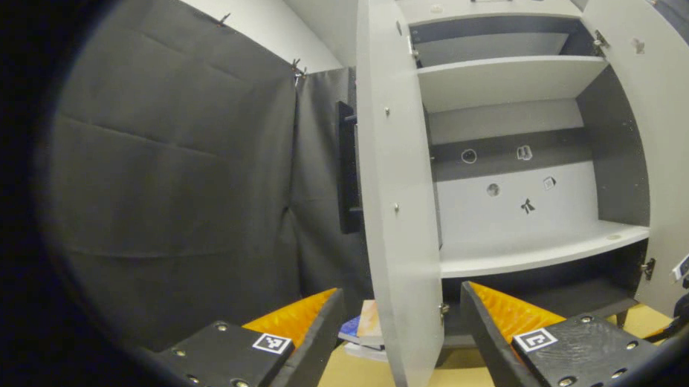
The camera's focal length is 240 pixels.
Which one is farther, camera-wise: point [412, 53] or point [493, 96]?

point [493, 96]

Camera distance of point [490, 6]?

355 mm

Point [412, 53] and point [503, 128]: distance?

394 mm

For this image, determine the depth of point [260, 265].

1107 mm

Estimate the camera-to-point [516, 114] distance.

556 mm

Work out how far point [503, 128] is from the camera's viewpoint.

580 mm

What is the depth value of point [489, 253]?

588 mm

